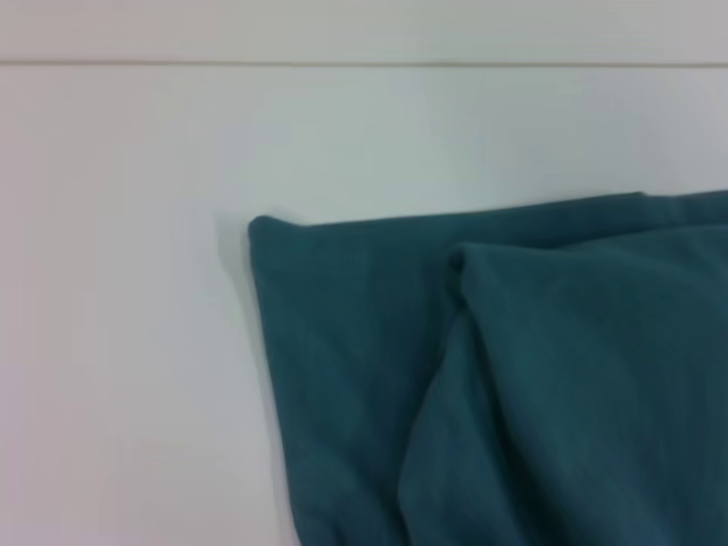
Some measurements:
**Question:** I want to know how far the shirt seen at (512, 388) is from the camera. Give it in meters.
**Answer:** 0.218 meters

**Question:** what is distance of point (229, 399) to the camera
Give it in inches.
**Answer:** 9.1 inches

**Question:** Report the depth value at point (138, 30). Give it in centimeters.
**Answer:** 29.5 centimeters

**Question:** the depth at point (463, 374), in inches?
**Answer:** 8.8 inches

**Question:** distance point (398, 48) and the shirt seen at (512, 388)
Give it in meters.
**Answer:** 0.175 meters

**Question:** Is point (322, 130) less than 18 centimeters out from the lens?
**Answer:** no

